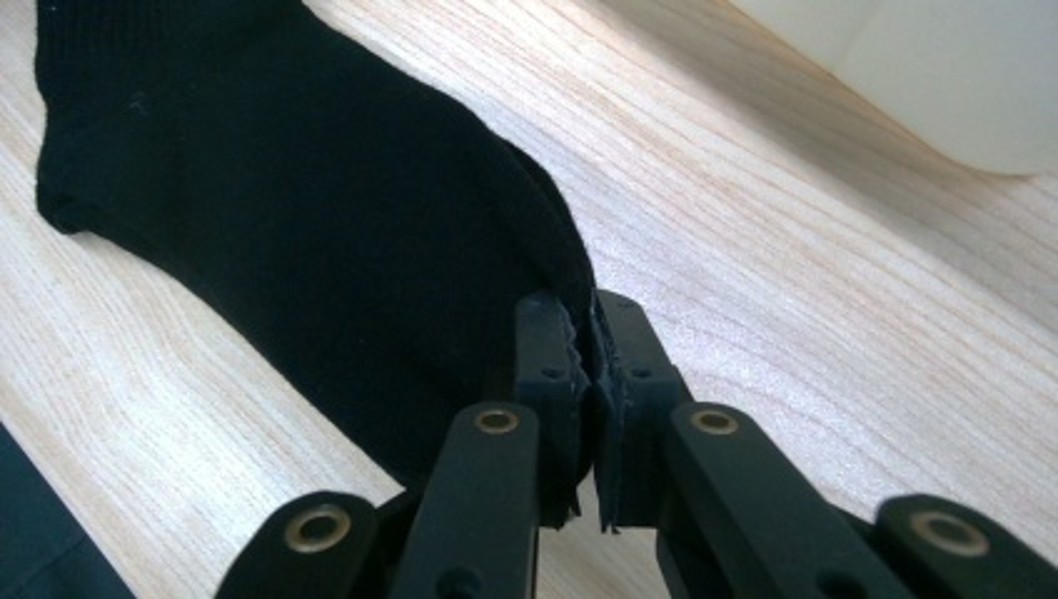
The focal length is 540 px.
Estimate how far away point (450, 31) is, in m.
0.16
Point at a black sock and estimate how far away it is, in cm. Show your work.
Pixel: (313, 188)
Endpoints: (209, 301), (385, 62)
Size in the image = sqrt((385 - 209)^2 + (301 - 62)^2) = 297 px
Actual size ≈ 8.2 cm
Depth = focal length * actual size / size in the image = 540 * 8.2 / 297 = 14.9 cm
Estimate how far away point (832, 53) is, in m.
0.13
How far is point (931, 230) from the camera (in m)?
0.13
